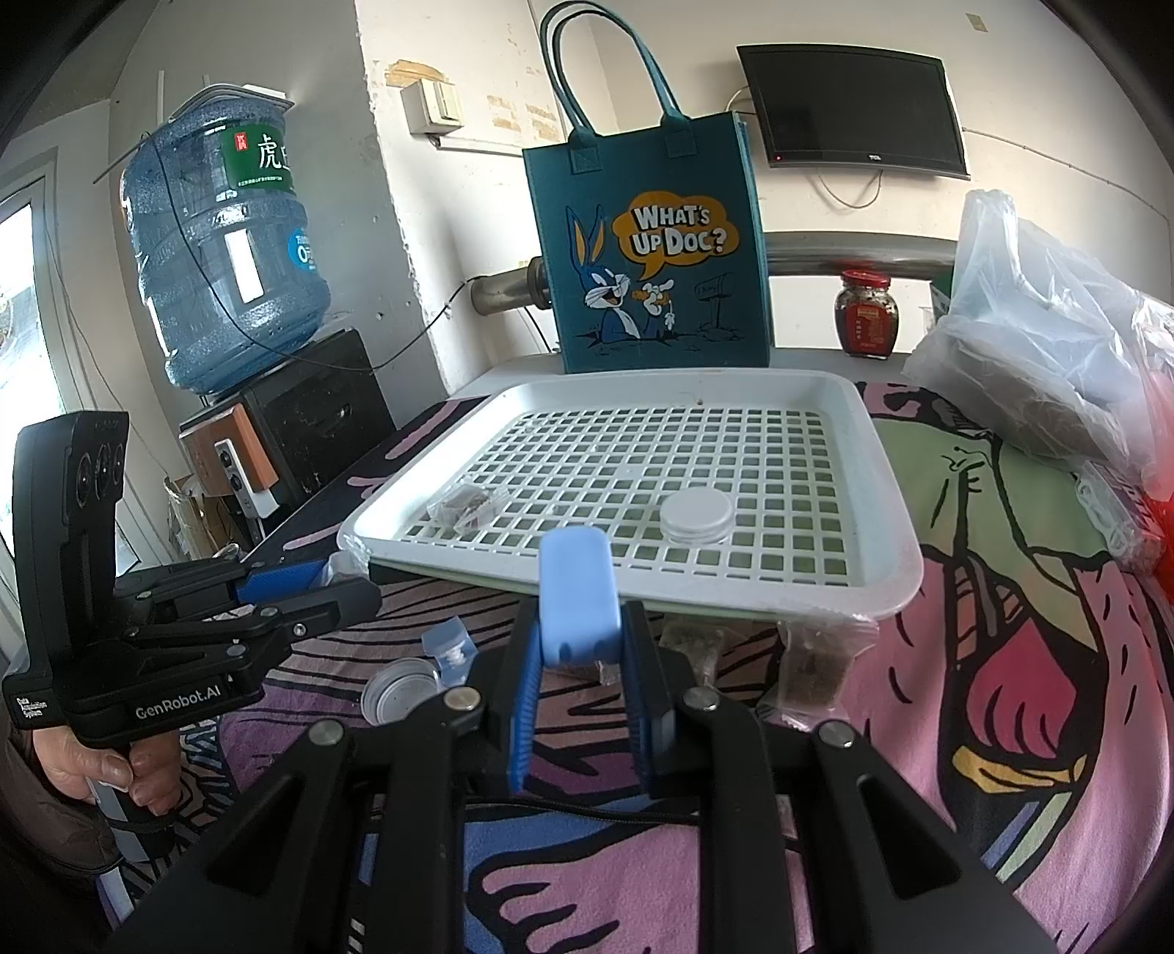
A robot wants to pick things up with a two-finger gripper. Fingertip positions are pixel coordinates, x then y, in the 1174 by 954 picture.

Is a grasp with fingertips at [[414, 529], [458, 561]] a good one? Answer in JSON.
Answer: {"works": false, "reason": "slips"}

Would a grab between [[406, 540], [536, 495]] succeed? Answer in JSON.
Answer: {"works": true}

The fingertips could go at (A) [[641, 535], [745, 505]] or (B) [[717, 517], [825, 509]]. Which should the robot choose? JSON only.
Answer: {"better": "A", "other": "finger_hits_object"}

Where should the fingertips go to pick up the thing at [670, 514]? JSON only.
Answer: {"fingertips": [[641, 524], [753, 517]]}

